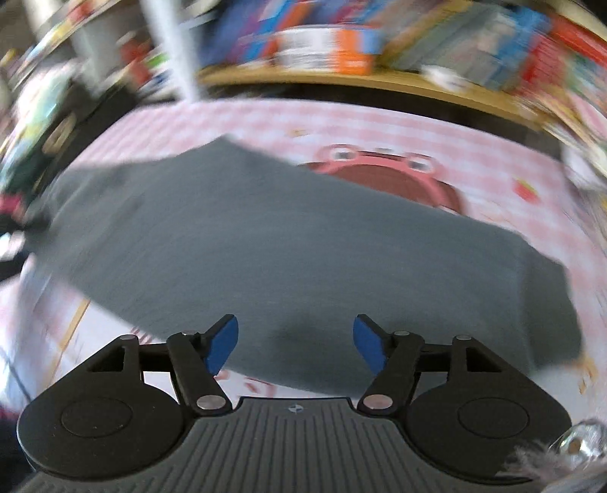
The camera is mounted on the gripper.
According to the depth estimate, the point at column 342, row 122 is 14.4 inches from the camera.
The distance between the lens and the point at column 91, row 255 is 10.3 inches.
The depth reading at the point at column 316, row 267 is 8.6 inches.
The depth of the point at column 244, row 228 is 9.8 inches.
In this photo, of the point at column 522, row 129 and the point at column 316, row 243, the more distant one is the point at column 522, row 129.
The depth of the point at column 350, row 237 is 9.0 inches.
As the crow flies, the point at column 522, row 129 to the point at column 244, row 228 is 17.5 inches.
